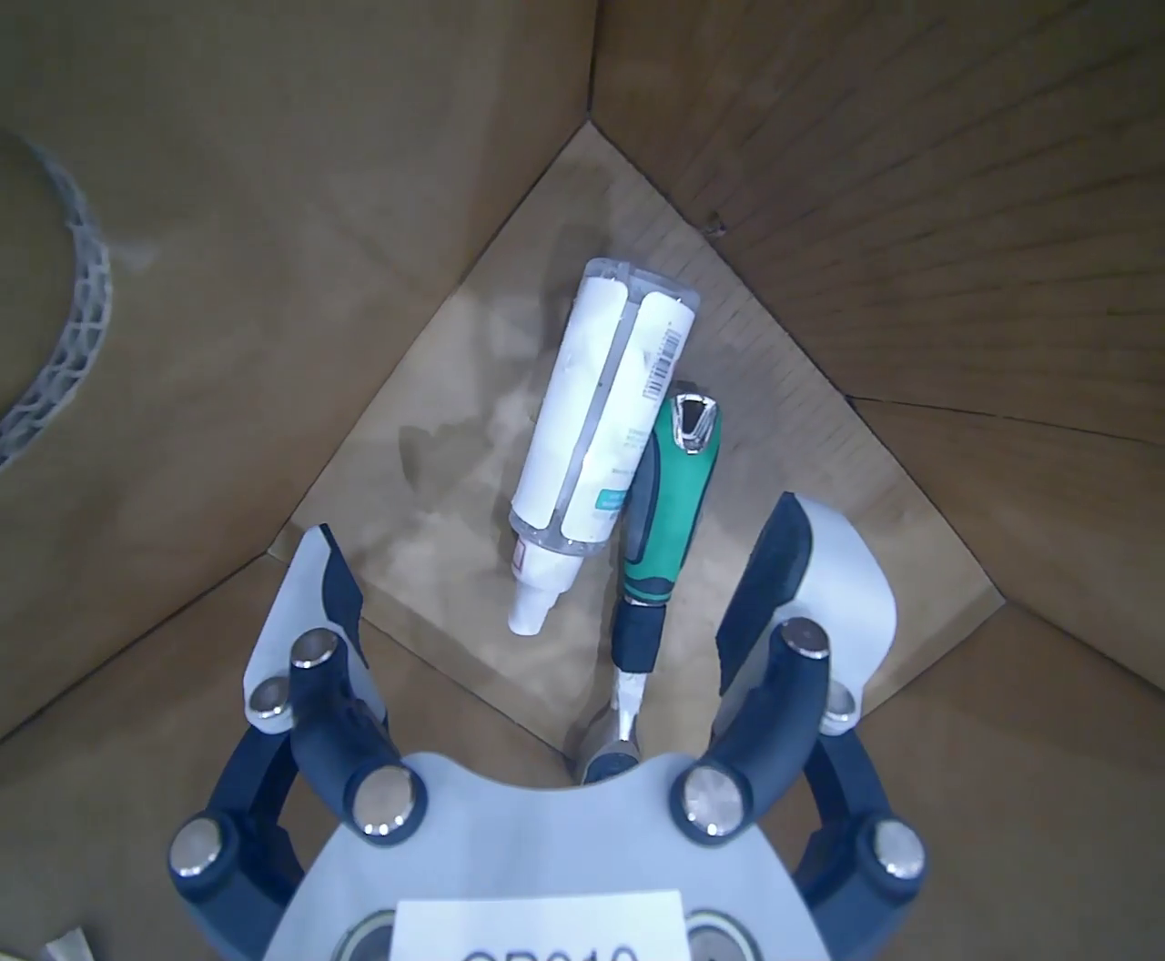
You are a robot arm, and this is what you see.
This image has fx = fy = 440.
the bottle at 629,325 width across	38 millimetres.
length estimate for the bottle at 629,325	146 millimetres.
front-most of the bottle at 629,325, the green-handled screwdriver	The bottle.
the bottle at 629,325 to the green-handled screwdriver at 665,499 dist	68 millimetres.
